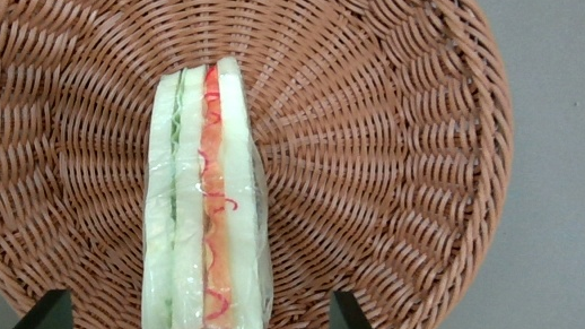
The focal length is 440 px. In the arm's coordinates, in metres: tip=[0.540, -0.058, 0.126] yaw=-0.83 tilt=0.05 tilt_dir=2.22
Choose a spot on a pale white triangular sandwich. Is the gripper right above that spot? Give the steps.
Pale white triangular sandwich: pixel (206, 230)
Where the gripper would land: (207, 284)
Error right in the picture ≈ -0.002 m
Error up in the picture ≈ 0.017 m
Picture right, in the arm's axes = (cos(yaw), sin(yaw)) = (cos(-0.83), sin(-0.83)) = (0.675, -0.738)
Picture up, in the arm's axes = (-sin(yaw), cos(yaw)) = (0.738, 0.675)
Move = error right * picture right + error up * picture up = -0.002 * (0.675, -0.738) + 0.017 * (0.738, 0.675) = (0.011, 0.013) m
Goal = tip + move = (0.540, -0.058) + (0.011, 0.013) = (0.551, -0.045) m
Distance to move = sqrt(0.011^2 + 0.013^2) = 0.017 m
Lined up (within 0.02 m)? 0.017 < 0.02, so yes
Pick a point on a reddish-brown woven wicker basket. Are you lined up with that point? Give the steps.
Reddish-brown woven wicker basket: pixel (382, 106)
Where the gripper would land: (207, 284)
Error right in the picture ≈ 0.093 m
Error up in the picture ≈ 0.064 m
Picture right, in the arm's axes = (cos(yaw), sin(yaw)) = (cos(-0.83), sin(-0.83)) = (0.675, -0.738)
Picture up, in the arm's axes = (-sin(yaw), cos(yaw)) = (0.738, 0.675)
Move = error right * picture right + error up * picture up = 0.093 * (0.675, -0.738) + 0.064 * (0.738, 0.675) = (0.110, -0.025) m
Goal = tip + move = (0.540, -0.058) + (0.110, -0.025) = (0.650, -0.083) m
Distance to move = sqrt(0.110^2 + (-0.025)^2) = 0.113 m
Lined up (within 0.02 m)? 0.113 >= 0.02, so no
